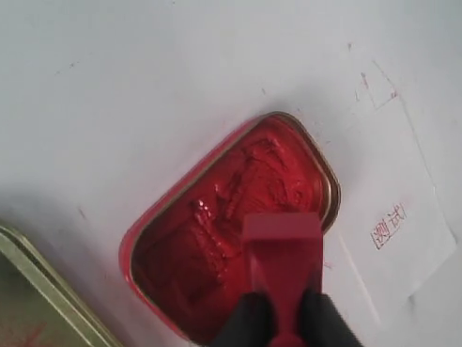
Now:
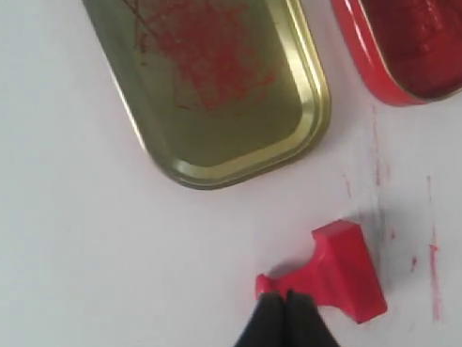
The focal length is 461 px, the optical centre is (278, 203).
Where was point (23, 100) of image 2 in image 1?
out of view
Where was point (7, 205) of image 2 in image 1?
out of view
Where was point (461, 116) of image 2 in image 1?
hidden
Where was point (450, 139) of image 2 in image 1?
hidden
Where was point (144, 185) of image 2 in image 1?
out of view
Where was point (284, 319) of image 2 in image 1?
on the gripper
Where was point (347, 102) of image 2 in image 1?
out of view
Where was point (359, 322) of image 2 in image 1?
out of view
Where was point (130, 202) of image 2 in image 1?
out of view
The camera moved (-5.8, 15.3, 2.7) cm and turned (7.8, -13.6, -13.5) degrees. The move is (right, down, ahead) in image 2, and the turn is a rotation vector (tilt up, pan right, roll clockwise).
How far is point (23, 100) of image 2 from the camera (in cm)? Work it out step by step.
Match in image 1: out of view, so can't triangulate
Estimated depth ≈ 17.4 cm
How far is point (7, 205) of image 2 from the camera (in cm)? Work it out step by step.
Match in image 1: out of view, so can't triangulate
Estimated depth ≈ 17.2 cm
